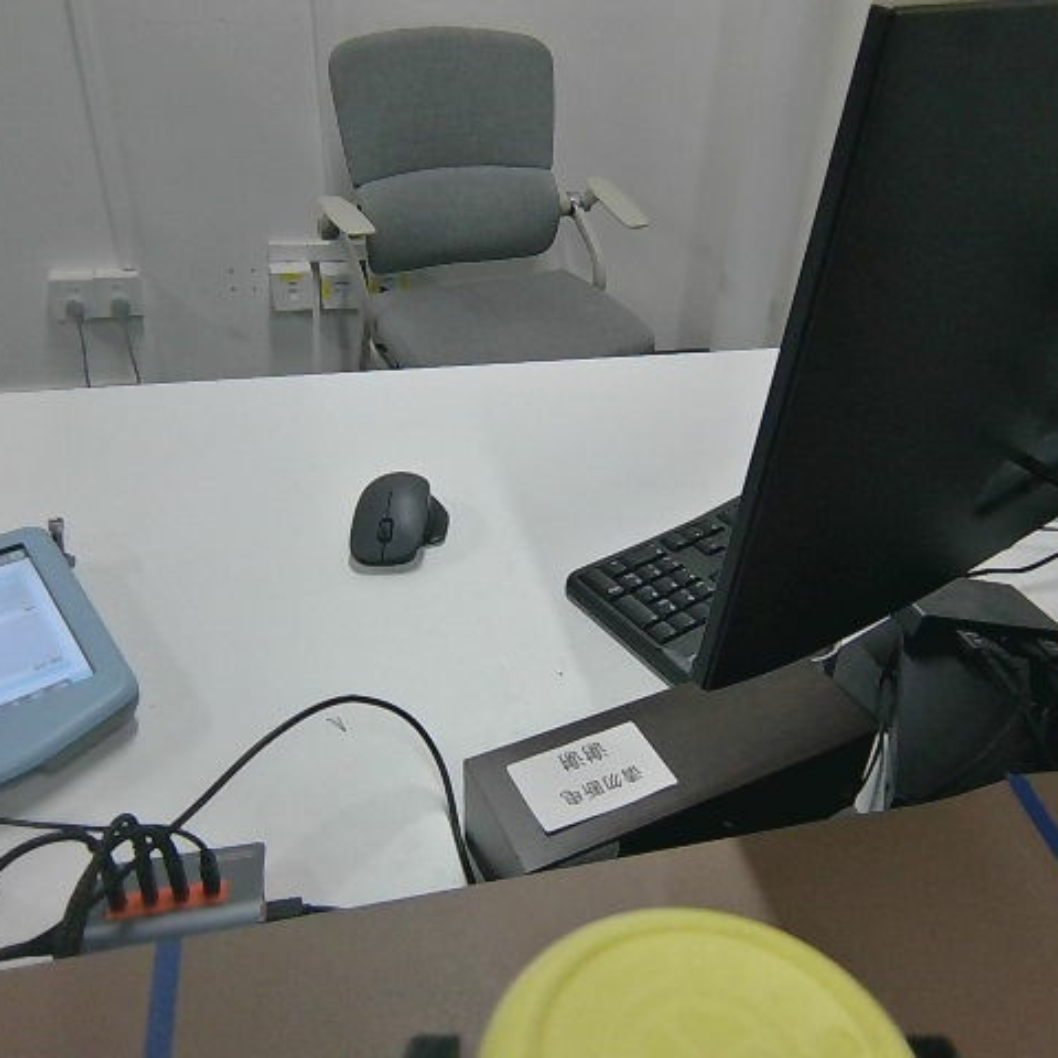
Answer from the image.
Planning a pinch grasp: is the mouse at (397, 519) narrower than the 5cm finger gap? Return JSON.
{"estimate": false}

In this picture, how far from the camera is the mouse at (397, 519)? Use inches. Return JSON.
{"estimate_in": 31.3}

